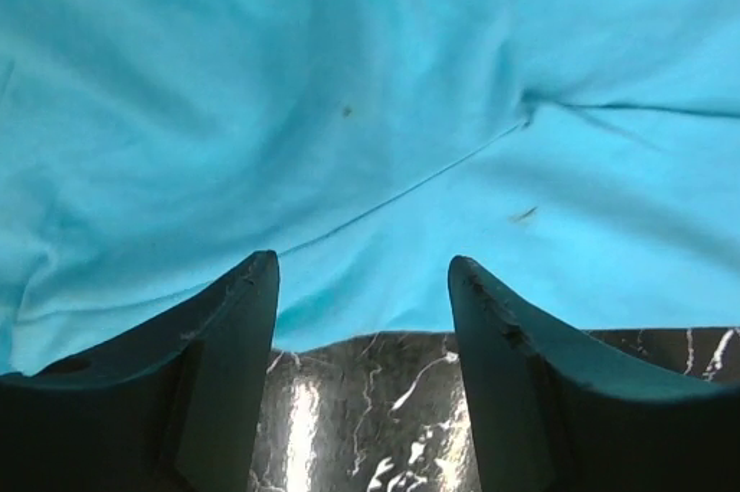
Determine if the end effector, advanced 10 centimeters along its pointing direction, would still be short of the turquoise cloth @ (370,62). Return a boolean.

False

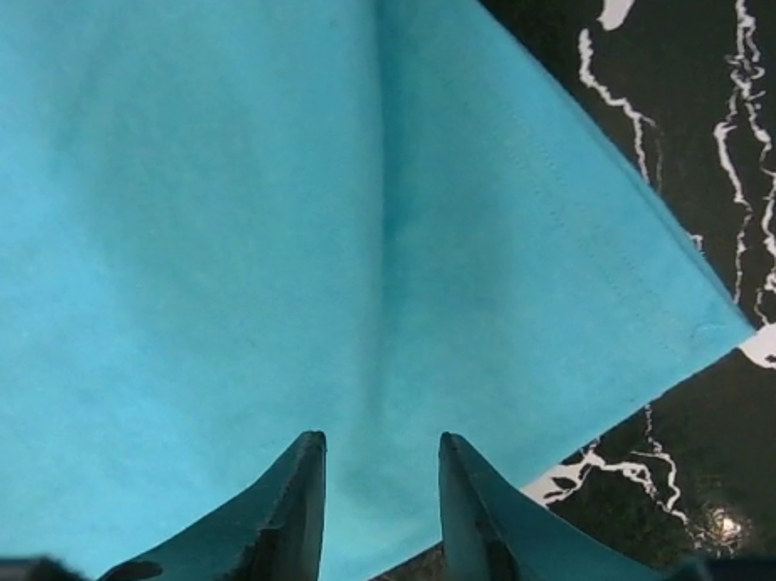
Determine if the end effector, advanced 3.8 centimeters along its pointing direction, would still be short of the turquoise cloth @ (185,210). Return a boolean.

True

